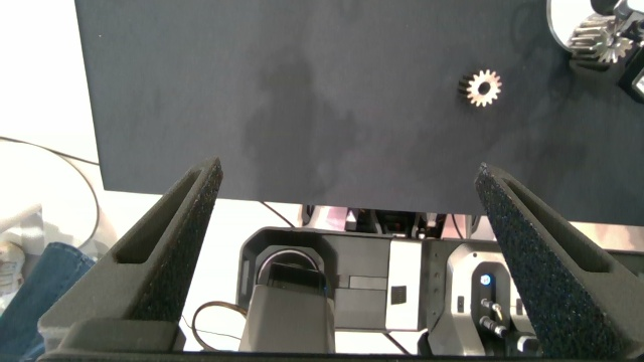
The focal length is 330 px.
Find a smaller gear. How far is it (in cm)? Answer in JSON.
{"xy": [479, 85], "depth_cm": 37.9}
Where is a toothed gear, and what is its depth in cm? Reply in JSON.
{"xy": [596, 44], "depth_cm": 36.6}
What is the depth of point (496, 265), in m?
0.550
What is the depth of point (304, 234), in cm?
50.2
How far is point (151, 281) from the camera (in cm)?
7.2
